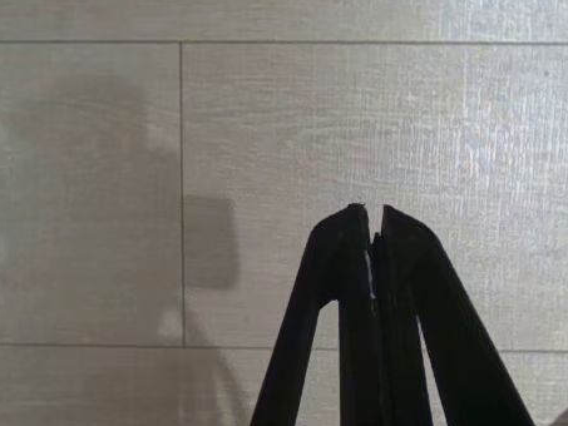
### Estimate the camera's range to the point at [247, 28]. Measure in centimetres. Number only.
52.1

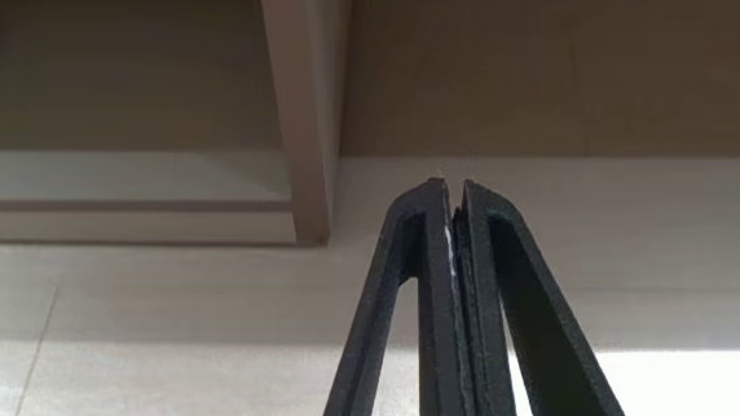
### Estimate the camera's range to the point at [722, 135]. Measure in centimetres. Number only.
102.0

